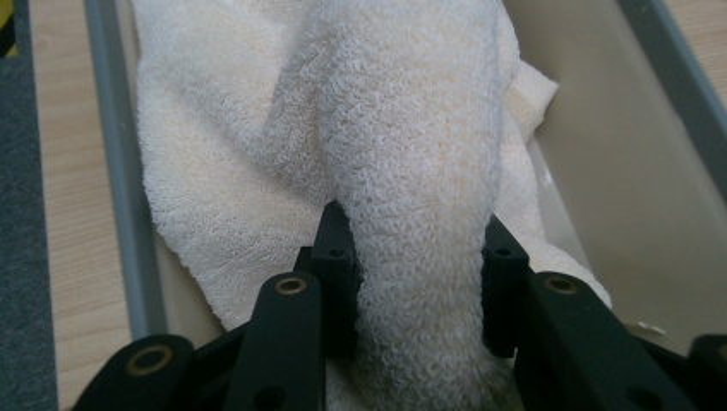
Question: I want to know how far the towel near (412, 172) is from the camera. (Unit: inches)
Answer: Approximately 3.3 in.

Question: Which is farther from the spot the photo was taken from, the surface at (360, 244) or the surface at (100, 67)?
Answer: The surface at (100, 67).

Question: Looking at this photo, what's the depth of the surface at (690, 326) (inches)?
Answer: Approximately 5.6 in.

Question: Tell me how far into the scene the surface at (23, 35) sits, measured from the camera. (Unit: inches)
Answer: Approximately 34.5 in.

